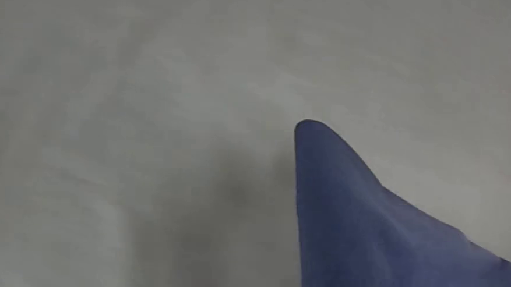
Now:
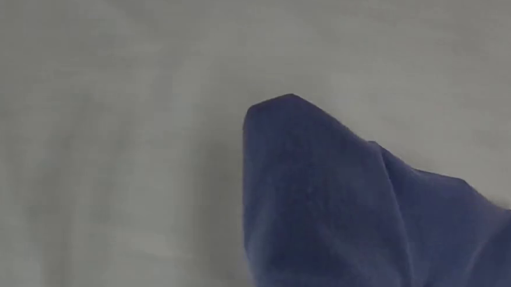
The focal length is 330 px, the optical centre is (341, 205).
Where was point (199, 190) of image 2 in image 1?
[135, 130]
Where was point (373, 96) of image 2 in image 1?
[314, 95]
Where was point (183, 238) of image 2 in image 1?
[107, 165]
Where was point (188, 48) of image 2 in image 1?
[168, 21]
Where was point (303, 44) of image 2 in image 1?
[266, 41]
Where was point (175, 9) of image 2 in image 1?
out of view
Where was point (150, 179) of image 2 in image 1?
[98, 111]
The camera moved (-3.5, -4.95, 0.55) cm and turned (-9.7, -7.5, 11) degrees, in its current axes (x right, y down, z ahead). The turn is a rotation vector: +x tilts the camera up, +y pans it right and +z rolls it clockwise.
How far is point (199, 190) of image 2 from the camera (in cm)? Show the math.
In image 1: (135, 130)
Lens distortion: too large to triangulate
Estimated depth ≈ 19.6 cm
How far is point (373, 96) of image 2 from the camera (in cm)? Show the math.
In image 1: (314, 95)
Lens distortion: small
Corrected for the turn = (314, 95) rotated by (9.7, 7.5, -11) degrees = (329, 33)
Disparity in y = 33 - 96 = -63 px
Pixels from centre = 33 - 205 = -172 px
Depth = (focal length * move down - pixels from centre * move ahead) / disparity = (330 * (-4.95) - (-172) * 0.55) / (-63) = (-1633.5 - (-94.6)) / (-63) = -1538.9 / (-63) = 24.4 cm
